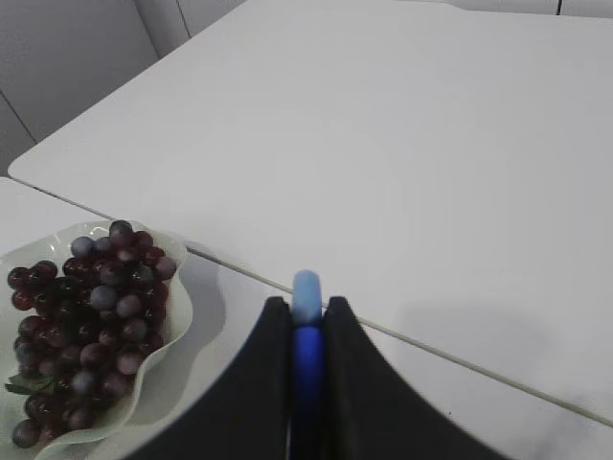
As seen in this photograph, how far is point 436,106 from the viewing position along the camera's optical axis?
1.883ft

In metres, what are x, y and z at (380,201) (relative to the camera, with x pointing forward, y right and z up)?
(0.471, 0.072, 0.010)

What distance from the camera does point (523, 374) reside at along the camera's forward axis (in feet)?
1.053

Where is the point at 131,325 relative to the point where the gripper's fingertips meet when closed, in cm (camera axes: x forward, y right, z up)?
(23.0, -13.0, -5.9)

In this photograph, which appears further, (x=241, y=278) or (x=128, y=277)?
(x=241, y=278)

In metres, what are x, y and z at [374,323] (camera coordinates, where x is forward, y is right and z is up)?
(0.371, 0.052, -0.088)

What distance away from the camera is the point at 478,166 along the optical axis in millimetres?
484

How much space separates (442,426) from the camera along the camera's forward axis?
0.219 ft

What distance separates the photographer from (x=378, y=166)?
1.679 ft

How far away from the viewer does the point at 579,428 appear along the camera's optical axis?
0.949ft

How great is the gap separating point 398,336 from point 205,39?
70.1cm

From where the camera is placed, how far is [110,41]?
1154 millimetres

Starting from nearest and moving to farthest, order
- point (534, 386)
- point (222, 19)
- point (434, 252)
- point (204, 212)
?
1. point (534, 386)
2. point (434, 252)
3. point (204, 212)
4. point (222, 19)

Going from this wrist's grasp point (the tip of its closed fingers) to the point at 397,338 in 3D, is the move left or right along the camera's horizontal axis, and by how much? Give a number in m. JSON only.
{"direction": "right", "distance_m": 0.069}

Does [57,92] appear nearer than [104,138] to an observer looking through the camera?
No

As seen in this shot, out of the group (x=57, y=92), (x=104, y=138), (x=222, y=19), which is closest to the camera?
(x=104, y=138)

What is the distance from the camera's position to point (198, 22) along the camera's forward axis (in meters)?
1.156

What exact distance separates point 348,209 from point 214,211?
14.6 centimetres

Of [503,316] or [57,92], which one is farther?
[57,92]

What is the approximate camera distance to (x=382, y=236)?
437 mm

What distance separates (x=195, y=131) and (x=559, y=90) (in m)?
0.453

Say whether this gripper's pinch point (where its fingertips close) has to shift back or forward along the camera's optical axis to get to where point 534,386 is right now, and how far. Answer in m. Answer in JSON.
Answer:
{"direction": "forward", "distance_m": 0.192}

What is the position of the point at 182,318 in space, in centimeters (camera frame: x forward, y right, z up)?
(35.6, -9.5, -8.1)

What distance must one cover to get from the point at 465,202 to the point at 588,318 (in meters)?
0.148

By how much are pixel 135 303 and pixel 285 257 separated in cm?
13.9

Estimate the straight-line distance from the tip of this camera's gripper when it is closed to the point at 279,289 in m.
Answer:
0.297
